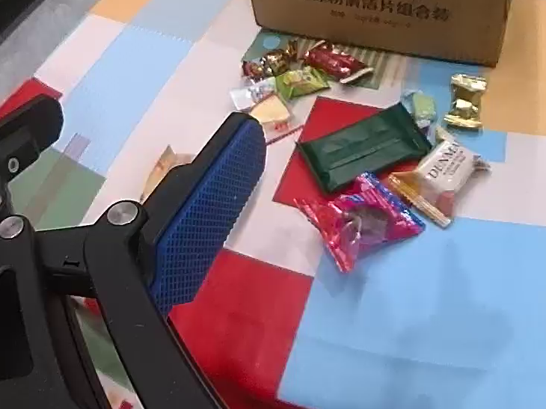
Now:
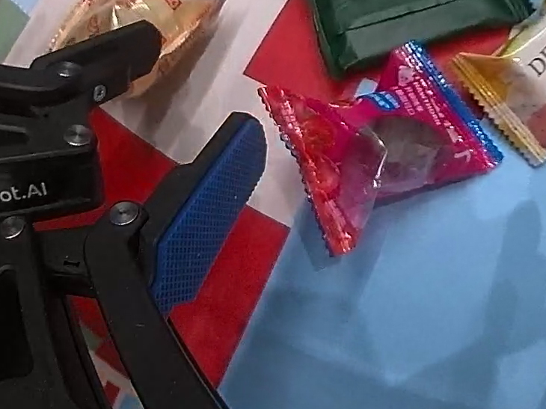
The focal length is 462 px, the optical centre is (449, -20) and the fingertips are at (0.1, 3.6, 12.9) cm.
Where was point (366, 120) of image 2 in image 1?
[347, 207]
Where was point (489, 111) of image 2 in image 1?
[413, 202]
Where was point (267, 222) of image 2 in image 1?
[298, 275]
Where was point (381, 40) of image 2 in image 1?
[349, 173]
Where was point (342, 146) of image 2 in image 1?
[337, 222]
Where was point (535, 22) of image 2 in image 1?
[431, 152]
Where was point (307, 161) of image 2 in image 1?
[322, 231]
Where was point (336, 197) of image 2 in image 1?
[339, 246]
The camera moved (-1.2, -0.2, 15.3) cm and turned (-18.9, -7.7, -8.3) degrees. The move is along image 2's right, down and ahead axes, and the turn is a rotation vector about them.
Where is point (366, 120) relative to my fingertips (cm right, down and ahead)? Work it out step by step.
Match in image 1: (347, 207)
Lens distortion: too large to triangulate
Depth ≈ 13.2 cm
Right of the camera ≈ -2.5 cm
Down from the camera ≈ 4.2 cm
Offset = (right, down, depth) - fingertips = (-2.5, 4.2, 13.2) - (0.1, 3.6, 12.9) = (-2.6, 0.6, 0.3) cm
Would closing now pinch that exact spot? maybe
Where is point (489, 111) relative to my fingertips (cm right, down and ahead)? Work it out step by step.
Match in image 1: (413, 202)
Lens distortion: too large to triangulate
Depth ≈ 16.4 cm
Right of the camera ≈ 1.5 cm
Down from the camera ≈ 4.8 cm
Offset = (right, down, depth) - fingertips = (1.5, 4.8, 16.4) - (0.1, 3.6, 12.9) = (1.4, 1.2, 3.5) cm
Would closing now pinch that exact spot? no
